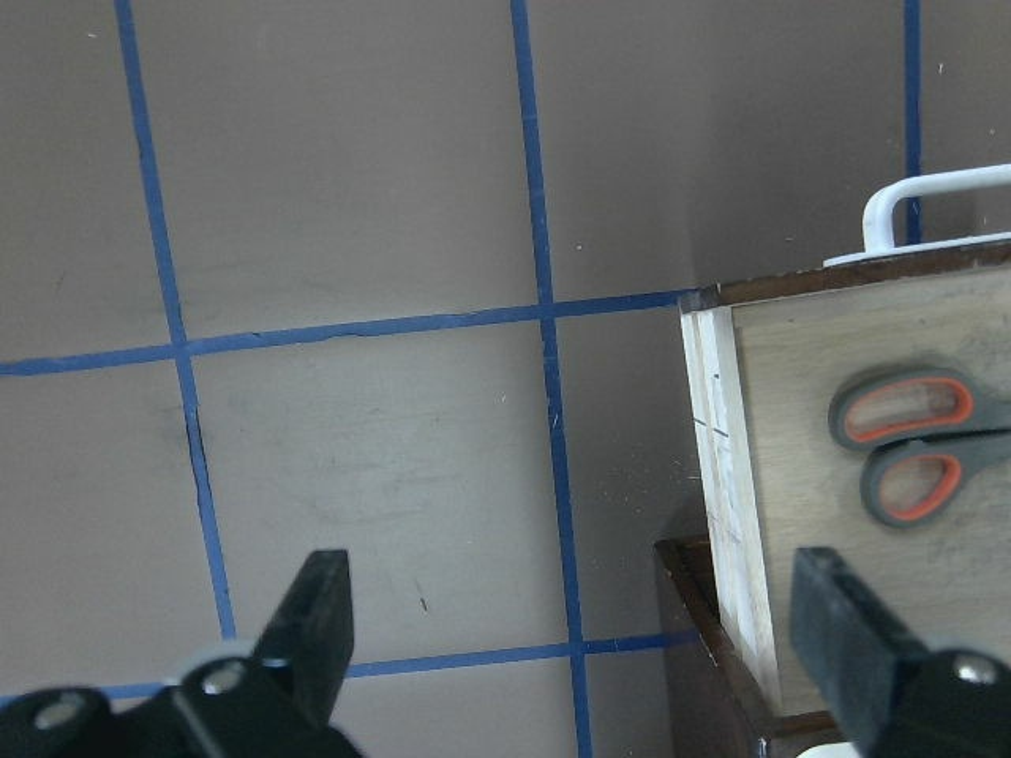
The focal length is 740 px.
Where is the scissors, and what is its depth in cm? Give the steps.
Location: (932, 430)
Endpoints: (899, 372), (956, 495)
Apparent size = sqrt((956 - 899)^2 + (495 - 372)^2) = 136 px
Actual size ≈ 6.9 cm
Distance from the camera = focal length * actual size / apparent size = 740 * 6.9 / 136 = 37.5 cm
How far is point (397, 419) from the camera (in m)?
0.488
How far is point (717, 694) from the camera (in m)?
0.359
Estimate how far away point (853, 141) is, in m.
0.466
